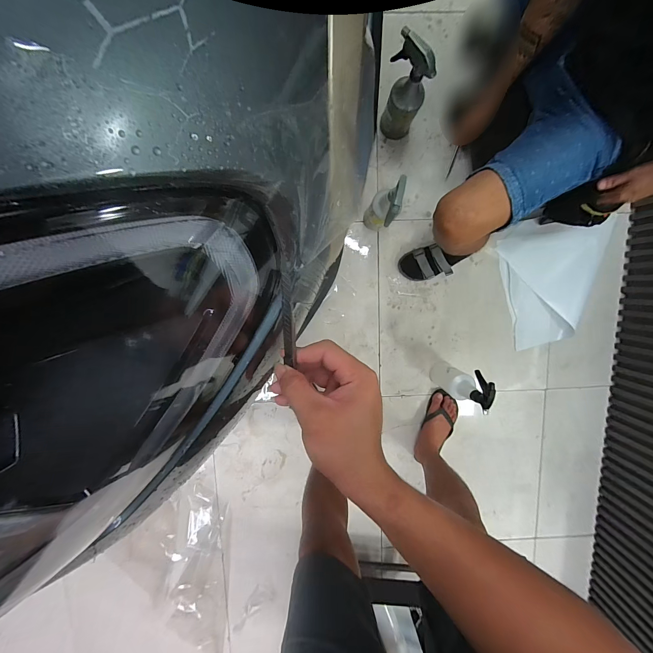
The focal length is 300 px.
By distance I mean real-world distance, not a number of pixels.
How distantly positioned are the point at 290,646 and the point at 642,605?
1273 mm

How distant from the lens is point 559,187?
1.784 ft

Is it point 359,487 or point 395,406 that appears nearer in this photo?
point 359,487

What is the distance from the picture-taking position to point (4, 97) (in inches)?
3.41

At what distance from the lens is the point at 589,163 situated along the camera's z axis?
0.55 meters

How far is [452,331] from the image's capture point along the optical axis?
1028 millimetres

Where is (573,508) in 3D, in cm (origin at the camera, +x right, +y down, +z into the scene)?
(94.0, 69.2, 113.0)

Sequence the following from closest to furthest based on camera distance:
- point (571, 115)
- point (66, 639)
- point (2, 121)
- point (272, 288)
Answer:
point (2, 121), point (272, 288), point (571, 115), point (66, 639)

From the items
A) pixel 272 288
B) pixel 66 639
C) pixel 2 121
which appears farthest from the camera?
pixel 66 639

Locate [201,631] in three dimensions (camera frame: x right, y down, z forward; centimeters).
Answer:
(-49.0, 119.3, 116.3)

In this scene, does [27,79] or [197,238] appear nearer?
[27,79]

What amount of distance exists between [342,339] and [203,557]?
955mm

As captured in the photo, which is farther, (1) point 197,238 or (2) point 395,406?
(2) point 395,406

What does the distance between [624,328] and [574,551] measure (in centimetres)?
87.2

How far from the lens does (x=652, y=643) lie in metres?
0.93

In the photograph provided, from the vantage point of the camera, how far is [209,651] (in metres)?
1.18

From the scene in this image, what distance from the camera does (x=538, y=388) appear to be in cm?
106.8

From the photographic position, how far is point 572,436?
108.9 centimetres

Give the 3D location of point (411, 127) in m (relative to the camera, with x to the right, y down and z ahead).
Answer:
(0.265, -0.618, 0.924)

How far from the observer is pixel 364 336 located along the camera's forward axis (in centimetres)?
102.2

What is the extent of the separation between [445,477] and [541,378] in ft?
1.82

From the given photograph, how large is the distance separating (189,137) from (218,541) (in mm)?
1344

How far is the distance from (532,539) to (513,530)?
8.8 centimetres
